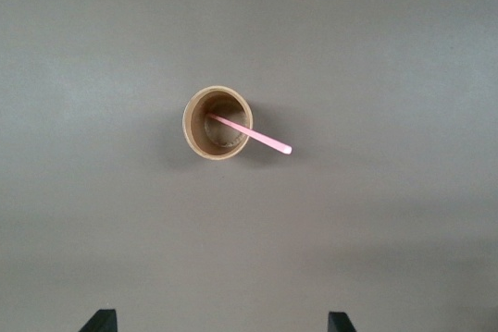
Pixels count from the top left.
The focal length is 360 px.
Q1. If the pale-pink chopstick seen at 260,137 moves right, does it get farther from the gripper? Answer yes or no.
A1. Yes.

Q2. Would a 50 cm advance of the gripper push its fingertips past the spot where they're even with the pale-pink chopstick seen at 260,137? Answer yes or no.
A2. Yes.

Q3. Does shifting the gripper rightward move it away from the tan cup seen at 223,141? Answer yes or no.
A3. Yes.

